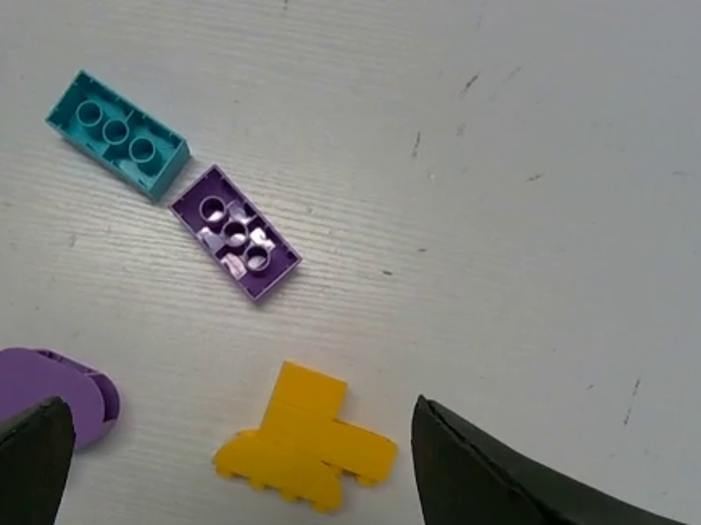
### lateral delta fingertips to the small teal brick at x=147, y=155
No need to be exact. Tell me briefly.
Estimate: 6 cm to the left.

### Is the purple oval lego at x=18, y=377 rightward of where the gripper currently is? True or false?
False.

### How far do the arm's fingertips sit from the purple brick at x=223, y=219? No need to be exact. Tell me briefly.
Close to 18 cm.

### How far is the purple oval lego at x=18, y=377 in front of your fingers, counting only the direction they point? No need to be exact. Tell me briefly.
9 cm or so.

